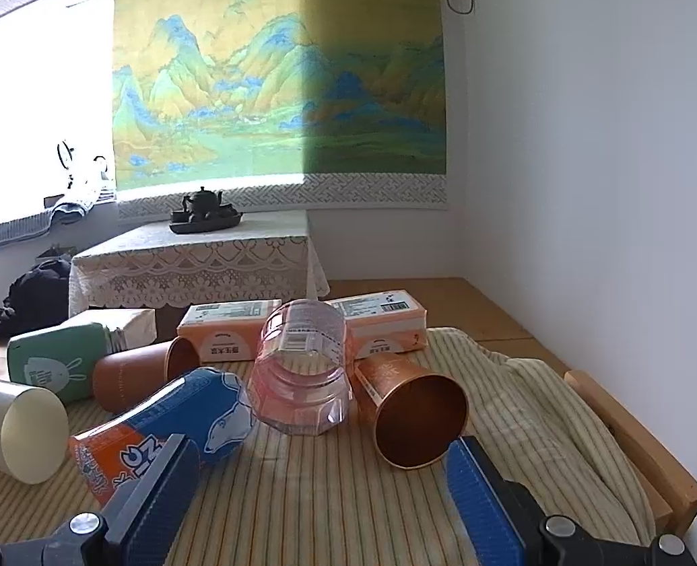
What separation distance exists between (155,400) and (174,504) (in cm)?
18.8

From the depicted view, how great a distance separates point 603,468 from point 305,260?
91.6 centimetres

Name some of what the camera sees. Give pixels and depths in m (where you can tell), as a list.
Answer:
- striped cloth [320,558]: 0.198 m
- clear pink jar [303,373]
- brown cup [141,379]: 0.301 m
- green cup [57,366]: 0.308 m
- copper cup [414,413]: 0.310 m
- white cup [10,428]: 0.203 m

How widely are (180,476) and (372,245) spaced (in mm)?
1780

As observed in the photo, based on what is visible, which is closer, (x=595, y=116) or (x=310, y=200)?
(x=595, y=116)

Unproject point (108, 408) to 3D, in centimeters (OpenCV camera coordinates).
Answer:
(-21.2, 10.7, 31.0)

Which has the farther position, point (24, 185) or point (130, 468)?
point (24, 185)

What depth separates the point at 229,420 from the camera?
0.261m

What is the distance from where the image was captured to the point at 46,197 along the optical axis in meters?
1.697

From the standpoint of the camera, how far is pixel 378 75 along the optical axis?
1.641 m

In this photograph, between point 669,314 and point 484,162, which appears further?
point 484,162

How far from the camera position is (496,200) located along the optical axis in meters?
1.522

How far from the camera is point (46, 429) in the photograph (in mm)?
240

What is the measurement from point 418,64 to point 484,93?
330 mm

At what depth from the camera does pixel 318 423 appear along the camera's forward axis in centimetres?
31.1

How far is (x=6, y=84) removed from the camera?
1.784 meters

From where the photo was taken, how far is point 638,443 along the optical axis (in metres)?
0.307

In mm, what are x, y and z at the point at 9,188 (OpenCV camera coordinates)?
(-2160, -697, 1980)
